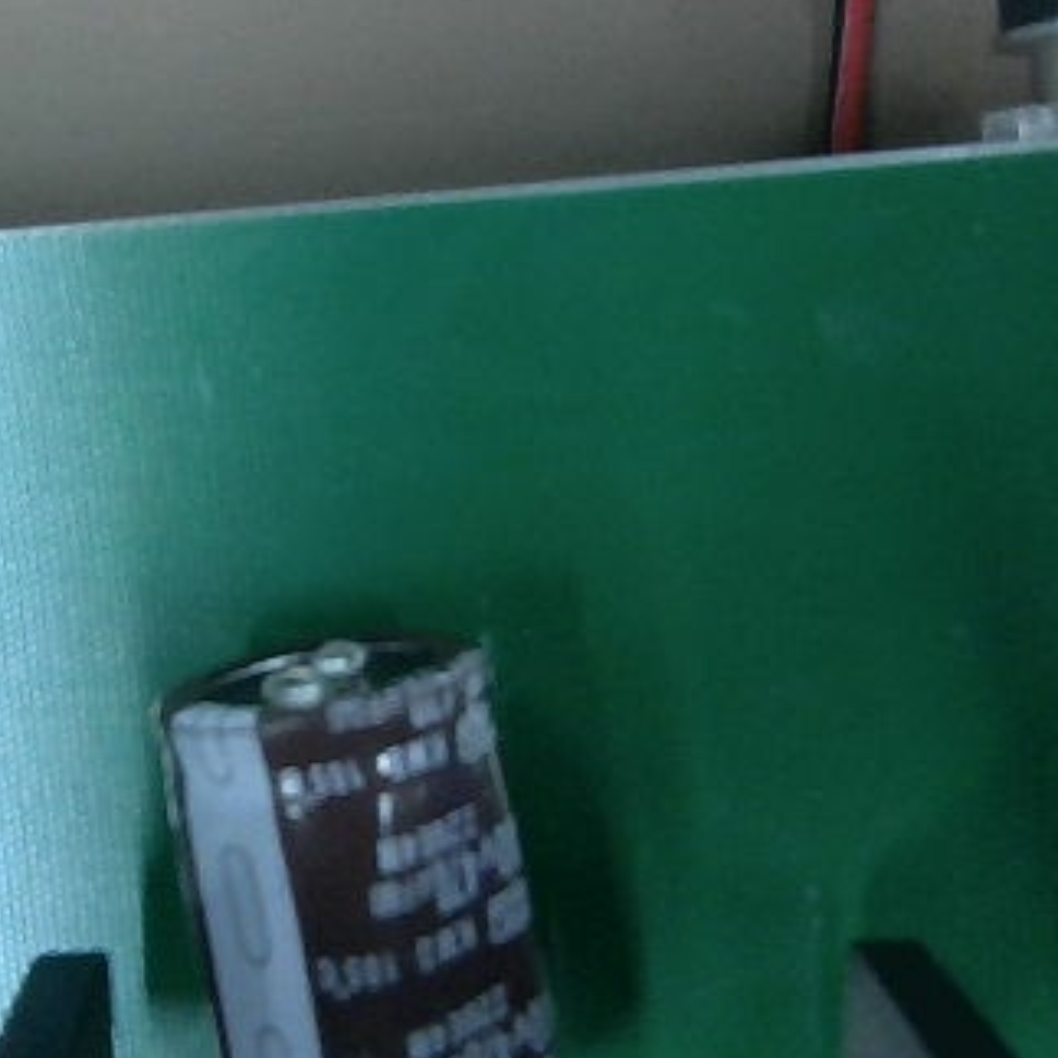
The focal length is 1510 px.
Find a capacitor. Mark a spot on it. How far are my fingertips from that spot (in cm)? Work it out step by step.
Where the fingertips would meet: at (472, 1004), depth: about 16.0 cm
Capacitor: at (355, 863), depth: about 13.1 cm
Forward = object depth - fingertip depth = 13.1 - 16.0 = -2.9 cm
Right of the fingertips: about -1.2 cm
Down from the fingertips: about -2.3 cm
Straight-line distance = sqrt(forward^2 + right^2 + down^2) = sqrt((-2.9)^2 + (-1.2)^2 + (-2.3)^2) = 3.9 cm
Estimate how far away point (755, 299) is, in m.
0.148
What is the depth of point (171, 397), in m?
0.156
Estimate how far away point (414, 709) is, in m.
0.133
